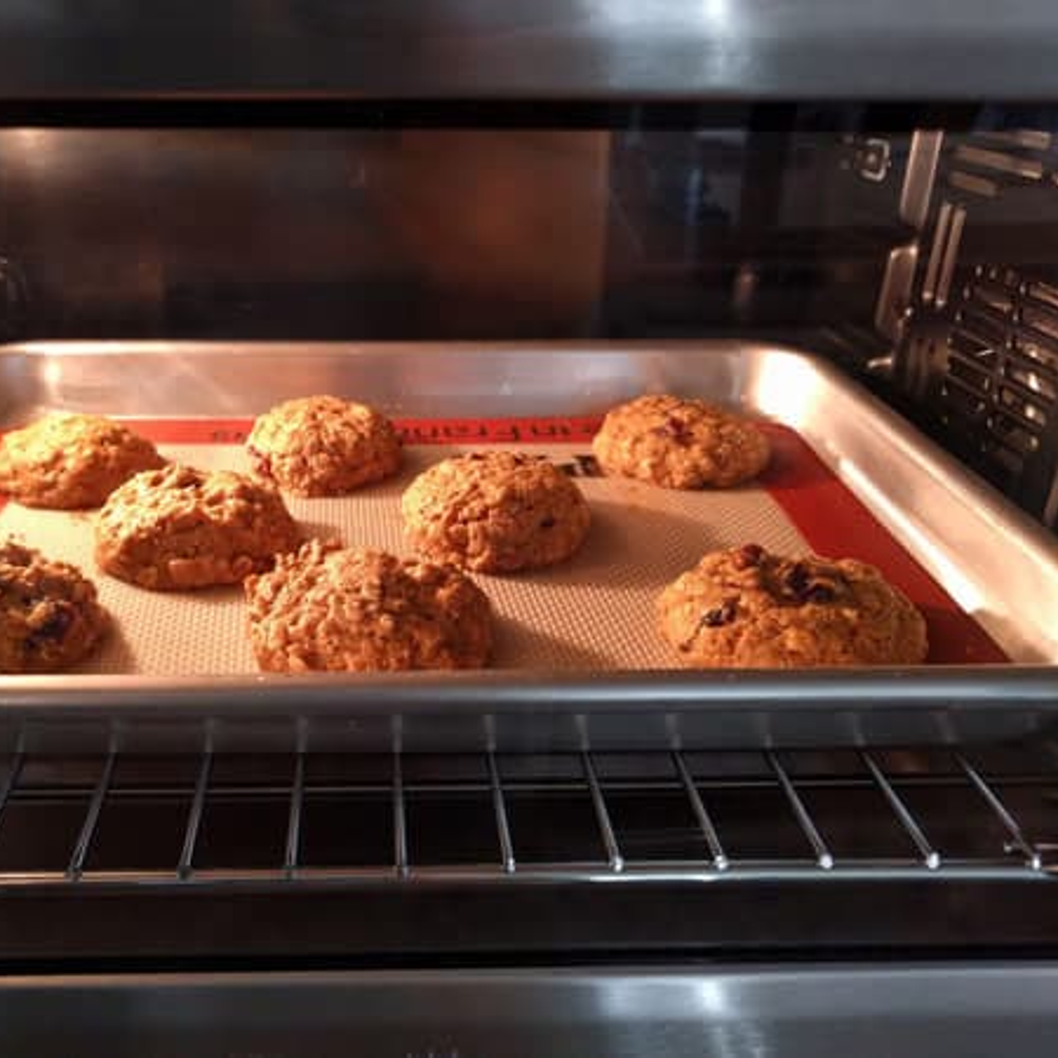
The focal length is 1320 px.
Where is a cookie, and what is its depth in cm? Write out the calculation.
Position in the image: (788, 614)
Opposite edges: (659, 605), (925, 624)
Size in pixels = √((925 − 659)² + (624 − 605)²) = 267 px
Physical size ≈ 6.3 cm
Depth = focal length × physical size ÷ size in pixels = 1320 × 6.3 ÷ 267 = 31.1 cm
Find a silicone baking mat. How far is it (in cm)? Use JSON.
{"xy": [530, 607], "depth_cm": 34.6}
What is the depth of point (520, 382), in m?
0.433
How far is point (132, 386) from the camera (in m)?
0.432
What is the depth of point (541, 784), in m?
0.264
